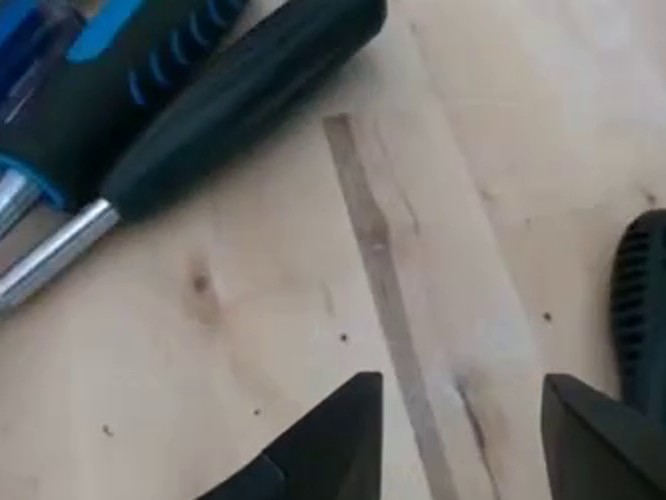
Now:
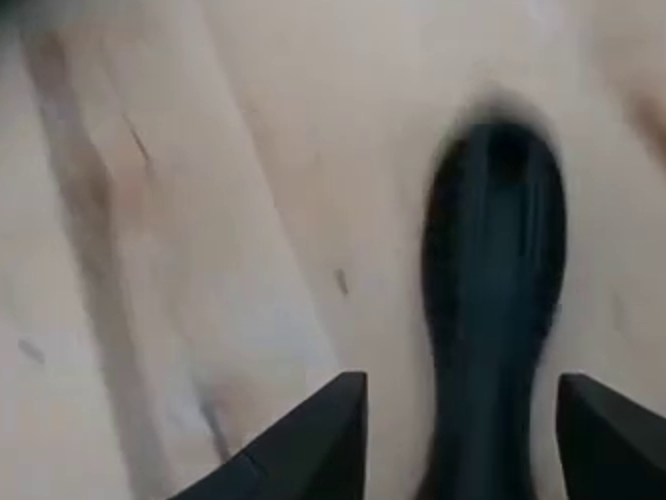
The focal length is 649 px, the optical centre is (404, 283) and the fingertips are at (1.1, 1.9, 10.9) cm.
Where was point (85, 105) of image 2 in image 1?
[370, 175]
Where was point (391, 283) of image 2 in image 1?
[580, 319]
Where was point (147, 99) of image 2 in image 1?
[411, 175]
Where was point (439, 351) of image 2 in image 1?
[625, 366]
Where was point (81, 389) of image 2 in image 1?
[376, 364]
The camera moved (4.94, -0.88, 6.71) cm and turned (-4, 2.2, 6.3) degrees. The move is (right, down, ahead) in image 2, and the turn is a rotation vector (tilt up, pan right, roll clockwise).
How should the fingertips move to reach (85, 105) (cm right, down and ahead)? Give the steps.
Match in image 1: (370, 175)
Lens distortion: small
With the camera's turn undone = (370, 175) rotated by (4, -2.2, -6.3) degrees = (330, 133)
Shift in x = 330 − 85 = 245 px
Pixels from centre = 330 − 404 = -74 px
Depth = (focal length × move right − pixels from centre × move ahead) / shift = (649 × 4.94 − (-74) × 6.71) / 245 = (3206.06 − (-496.54)) / 245 = 3702.6 / 245 = 15.1 cm
Right of the camera = (x − centre x) × depth / focal length = (85 − 404) × 15.1 / 649 = -7.4 cm
Down from the camera = (y − centre y) × depth / focal length = (105 − 283) × 15.1 / 649 = -4.1 cm
From the fingertips = (right, down, depth) − fingertips = (-7.4, -4.1, 15.1) − (1.1, 1.9, 10.9) = (-8.5, -6.0, 4.2) cm
Between the fingers? no
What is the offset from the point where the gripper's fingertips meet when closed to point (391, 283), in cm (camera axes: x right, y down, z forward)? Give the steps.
Match in image 1: (580, 319)
Lens distortion: small
With the camera's turn undone = (580, 319) rotated by (4, -2.2, -6.3) degrees = (554, 256)
Shift in x = 554 − 391 = 163 px
Pixels from centre = 554 − 404 = 150 px
Depth = (focal length × move right − pixels from centre × move ahead) / shift = (649 × 4.94 − 150 × 6.71) / 163 = (3206.06 − 1006.5) / 163 = 2199.56 / 163 = 13.5 cm
Right of the camera = (x − centre x) × depth / focal length = (391 − 404) × 13.5 / 649 = -0.3 cm
Down from the camera = (y − centre y) × depth / focal length = (283 − 283) × 13.5 / 649 = 0.0 cm
From the fingertips = (right, down, depth) − fingertips = (-0.3, 0.0, 13.5) − (1.1, 1.9, 10.9) = (-1.4, -1.9, 2.6) cm
Between the fingers? no
